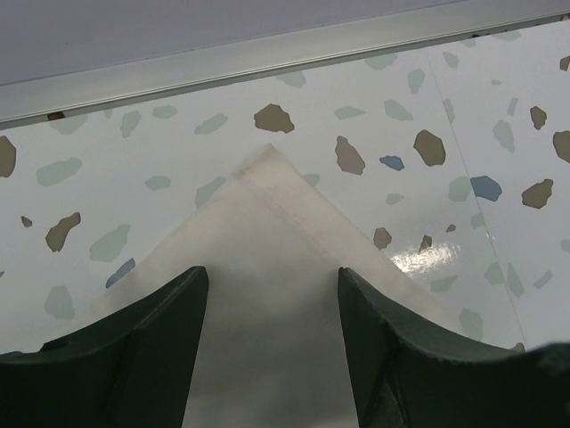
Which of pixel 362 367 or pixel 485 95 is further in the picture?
pixel 485 95

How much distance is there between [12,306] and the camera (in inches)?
5.83

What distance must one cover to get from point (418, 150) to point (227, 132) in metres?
0.093

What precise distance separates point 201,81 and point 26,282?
12.2cm

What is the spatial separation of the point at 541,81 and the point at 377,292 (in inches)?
6.09

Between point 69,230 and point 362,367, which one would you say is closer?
point 362,367

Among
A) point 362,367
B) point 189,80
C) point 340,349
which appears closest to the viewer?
point 362,367

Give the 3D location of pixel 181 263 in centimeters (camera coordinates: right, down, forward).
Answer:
(-4.9, 2.1, 15.4)

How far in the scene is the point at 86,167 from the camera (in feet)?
0.530

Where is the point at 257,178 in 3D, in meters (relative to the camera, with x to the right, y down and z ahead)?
(-0.015, -0.018, 0.163)

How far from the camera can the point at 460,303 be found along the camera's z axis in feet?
0.508

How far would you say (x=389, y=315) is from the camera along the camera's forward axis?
0.092 m

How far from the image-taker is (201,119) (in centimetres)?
16.8

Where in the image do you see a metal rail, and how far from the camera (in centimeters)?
[268, 58], 17.6 centimeters

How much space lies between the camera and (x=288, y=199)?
0.531 feet

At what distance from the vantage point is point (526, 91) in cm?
17.8

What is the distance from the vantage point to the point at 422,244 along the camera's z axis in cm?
16.0

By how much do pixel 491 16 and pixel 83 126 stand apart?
0.222 meters
